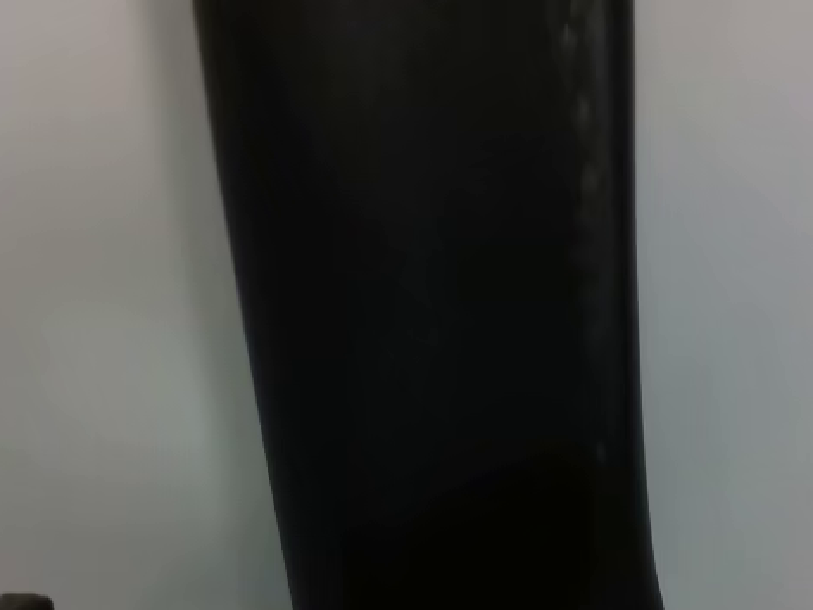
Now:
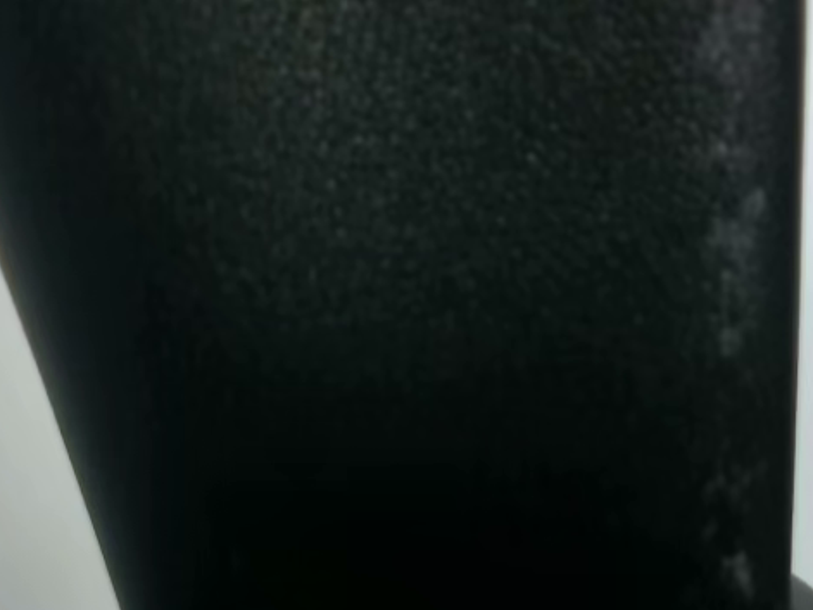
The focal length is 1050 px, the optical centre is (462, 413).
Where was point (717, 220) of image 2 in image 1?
moved
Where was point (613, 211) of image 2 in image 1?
moved
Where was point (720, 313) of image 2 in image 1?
moved
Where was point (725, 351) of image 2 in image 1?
moved
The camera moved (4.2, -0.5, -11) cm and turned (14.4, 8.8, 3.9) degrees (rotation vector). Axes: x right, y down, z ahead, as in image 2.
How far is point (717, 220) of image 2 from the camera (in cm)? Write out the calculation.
Same point in image 1: it moved, so can't triangulate
Depth ≈ 7.9 cm
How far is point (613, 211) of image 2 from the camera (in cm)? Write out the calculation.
Same point in image 1: it moved, so can't triangulate
Depth ≈ 7.8 cm
